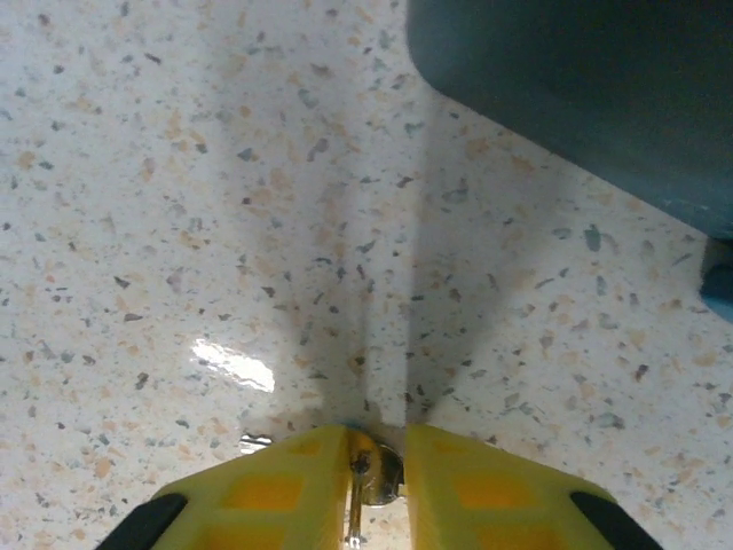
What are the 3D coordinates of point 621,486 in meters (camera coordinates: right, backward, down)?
(0.054, -0.095, 0.044)

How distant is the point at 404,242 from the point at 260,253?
2.9cm

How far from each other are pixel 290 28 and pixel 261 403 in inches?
2.92

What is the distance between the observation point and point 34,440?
10.1cm

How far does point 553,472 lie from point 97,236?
9.5 cm

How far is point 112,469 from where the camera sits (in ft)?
0.334

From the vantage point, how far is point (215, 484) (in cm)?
6.8

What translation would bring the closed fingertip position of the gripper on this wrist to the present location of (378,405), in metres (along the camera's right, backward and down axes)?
(0.001, -0.001, -0.008)

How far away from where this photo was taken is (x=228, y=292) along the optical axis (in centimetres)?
9.1

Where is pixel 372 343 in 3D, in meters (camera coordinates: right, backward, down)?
(0.001, -0.092, 0.013)

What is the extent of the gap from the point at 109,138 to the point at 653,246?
0.106 metres

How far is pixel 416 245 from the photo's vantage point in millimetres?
87

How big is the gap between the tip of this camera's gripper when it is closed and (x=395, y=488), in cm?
1.2

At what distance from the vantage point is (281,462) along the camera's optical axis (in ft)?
0.244

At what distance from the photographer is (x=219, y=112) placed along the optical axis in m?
0.084

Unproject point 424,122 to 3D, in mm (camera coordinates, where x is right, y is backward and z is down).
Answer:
(10, -82, -29)

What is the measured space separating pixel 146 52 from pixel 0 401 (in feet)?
0.272

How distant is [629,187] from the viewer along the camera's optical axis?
7.8 cm

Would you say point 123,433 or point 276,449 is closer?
point 276,449

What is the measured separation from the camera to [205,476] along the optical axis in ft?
0.231

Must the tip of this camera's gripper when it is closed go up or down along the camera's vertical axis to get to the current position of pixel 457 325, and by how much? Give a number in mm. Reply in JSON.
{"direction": "up", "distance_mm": 25}

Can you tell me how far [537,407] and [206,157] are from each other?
83 millimetres

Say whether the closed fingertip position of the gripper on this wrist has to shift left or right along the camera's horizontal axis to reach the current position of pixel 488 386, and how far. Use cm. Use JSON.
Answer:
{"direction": "right", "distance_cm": 2.3}
